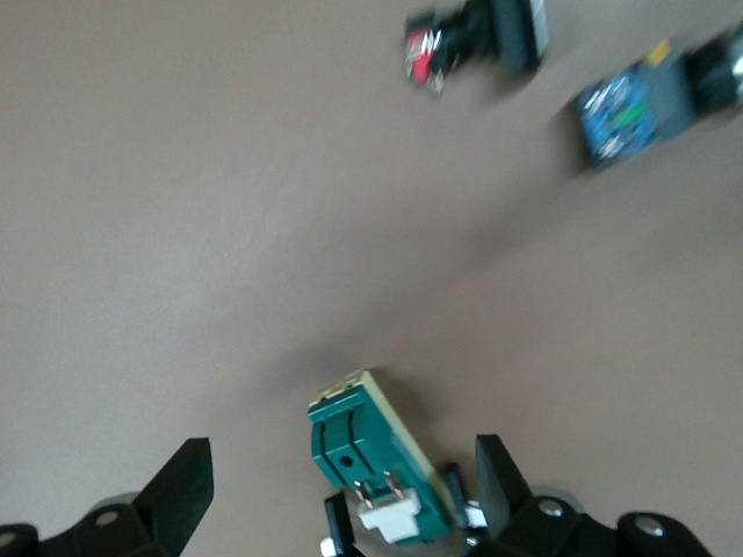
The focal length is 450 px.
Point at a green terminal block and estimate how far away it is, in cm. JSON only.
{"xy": [367, 453], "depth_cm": 26.8}
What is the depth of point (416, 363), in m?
0.29
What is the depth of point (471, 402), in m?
0.29
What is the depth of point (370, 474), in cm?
27.1
